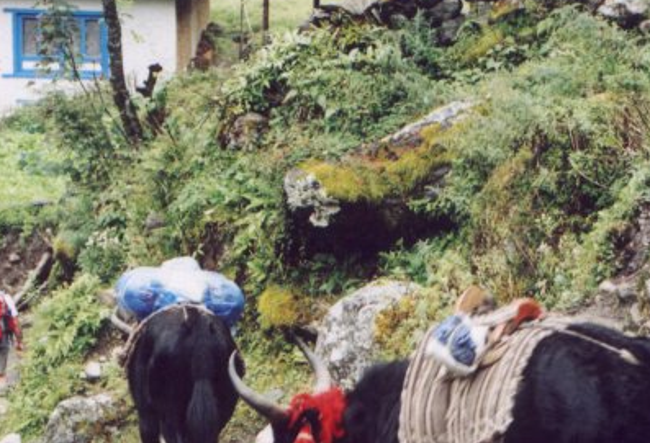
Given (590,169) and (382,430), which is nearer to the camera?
(382,430)

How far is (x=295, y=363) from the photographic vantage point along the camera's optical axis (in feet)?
28.2

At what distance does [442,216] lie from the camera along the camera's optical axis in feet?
28.3

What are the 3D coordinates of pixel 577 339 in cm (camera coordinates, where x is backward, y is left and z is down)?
(-440, -95, 44)

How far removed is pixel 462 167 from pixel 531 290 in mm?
1388

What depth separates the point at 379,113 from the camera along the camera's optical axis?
33.7 feet

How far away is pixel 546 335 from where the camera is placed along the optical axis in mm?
4450

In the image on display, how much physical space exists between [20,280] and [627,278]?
10975 mm

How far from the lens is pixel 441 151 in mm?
8833

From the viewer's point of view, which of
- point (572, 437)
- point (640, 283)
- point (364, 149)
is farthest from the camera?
point (364, 149)

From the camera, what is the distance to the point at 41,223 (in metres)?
16.5

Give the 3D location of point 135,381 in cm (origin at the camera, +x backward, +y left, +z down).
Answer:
(-777, 123, 104)

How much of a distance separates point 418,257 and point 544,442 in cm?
417

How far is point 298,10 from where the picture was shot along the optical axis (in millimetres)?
26953

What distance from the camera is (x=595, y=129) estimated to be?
804 cm

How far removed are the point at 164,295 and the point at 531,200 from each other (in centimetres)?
254

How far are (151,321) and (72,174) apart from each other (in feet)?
23.5

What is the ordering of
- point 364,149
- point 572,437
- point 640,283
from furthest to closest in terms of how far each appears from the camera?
point 364,149 > point 640,283 > point 572,437

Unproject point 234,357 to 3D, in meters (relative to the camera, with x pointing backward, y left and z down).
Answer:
(-7.23, 0.54, 0.82)

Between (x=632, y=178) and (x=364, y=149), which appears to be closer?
(x=632, y=178)

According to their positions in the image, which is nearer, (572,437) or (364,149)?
(572,437)

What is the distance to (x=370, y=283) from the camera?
8206 mm

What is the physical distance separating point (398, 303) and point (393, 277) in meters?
1.08
